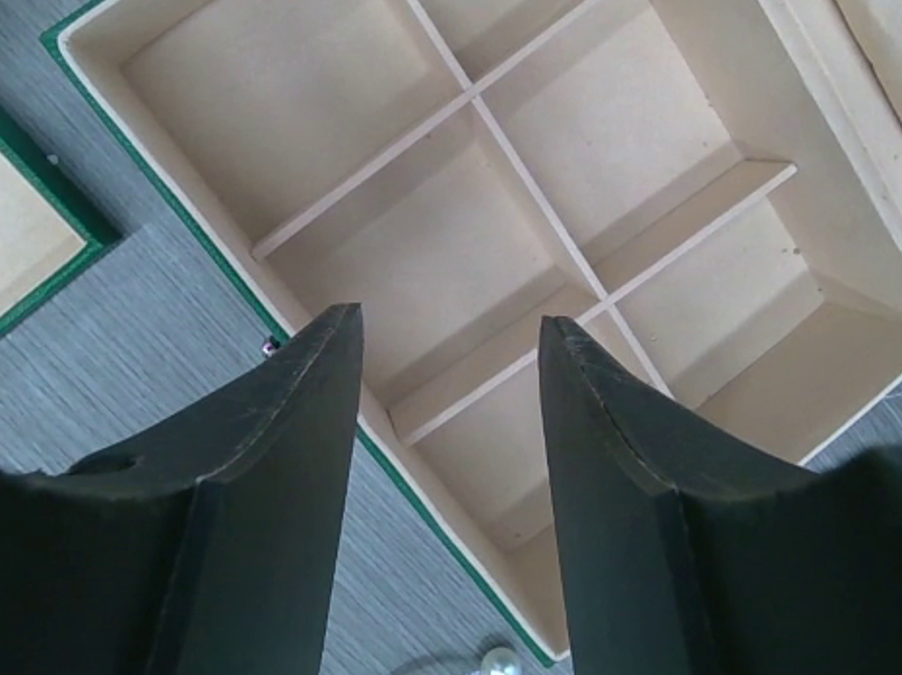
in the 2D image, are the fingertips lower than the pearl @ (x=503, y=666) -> no
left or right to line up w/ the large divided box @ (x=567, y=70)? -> right
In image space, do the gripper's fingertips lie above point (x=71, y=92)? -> no
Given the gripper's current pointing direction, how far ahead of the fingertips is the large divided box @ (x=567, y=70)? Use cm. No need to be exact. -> 13
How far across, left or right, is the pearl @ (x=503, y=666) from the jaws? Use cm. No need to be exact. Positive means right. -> 2
